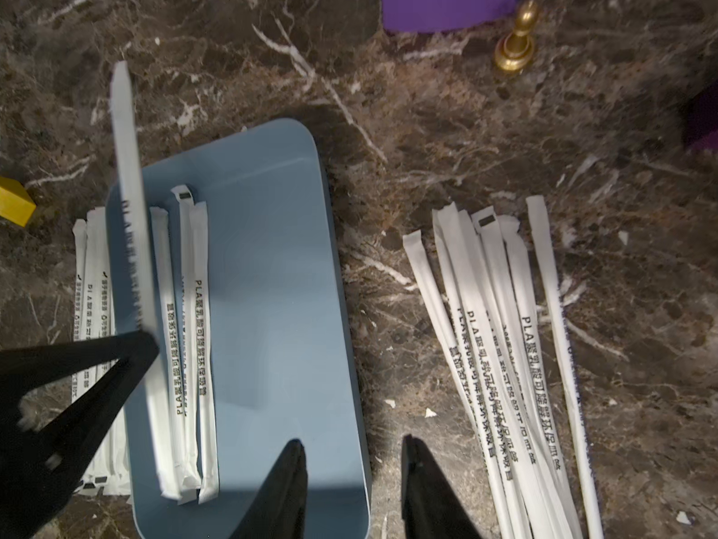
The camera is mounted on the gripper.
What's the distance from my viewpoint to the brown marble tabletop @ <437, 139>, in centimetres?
22.6
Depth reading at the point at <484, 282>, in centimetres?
20.2
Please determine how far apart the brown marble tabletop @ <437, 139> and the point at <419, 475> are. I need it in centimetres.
20.8
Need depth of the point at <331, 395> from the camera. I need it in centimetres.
22.9
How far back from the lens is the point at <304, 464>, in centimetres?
8.7
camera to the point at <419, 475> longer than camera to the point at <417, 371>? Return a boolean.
false
